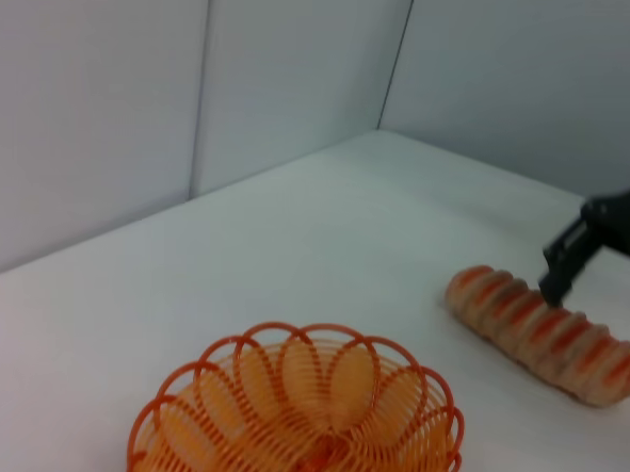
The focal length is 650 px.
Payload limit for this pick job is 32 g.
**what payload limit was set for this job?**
32 g

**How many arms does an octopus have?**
eight

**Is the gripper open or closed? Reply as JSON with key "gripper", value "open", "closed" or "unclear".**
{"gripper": "unclear"}

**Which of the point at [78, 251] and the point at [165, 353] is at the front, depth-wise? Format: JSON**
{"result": "point at [165, 353]"}

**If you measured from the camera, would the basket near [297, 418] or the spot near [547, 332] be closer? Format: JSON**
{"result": "basket"}

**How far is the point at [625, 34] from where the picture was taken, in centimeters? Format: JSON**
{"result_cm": 74.1}

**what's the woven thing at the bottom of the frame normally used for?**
holding or carrying items

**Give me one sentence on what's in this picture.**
An orange woven basket with a looped rim sits on a white surface, with a sausage-shaped item with reddish stripes to the right beside a blurry dark object, and pale panels behind.

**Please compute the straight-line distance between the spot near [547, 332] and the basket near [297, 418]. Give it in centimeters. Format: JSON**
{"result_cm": 18.2}

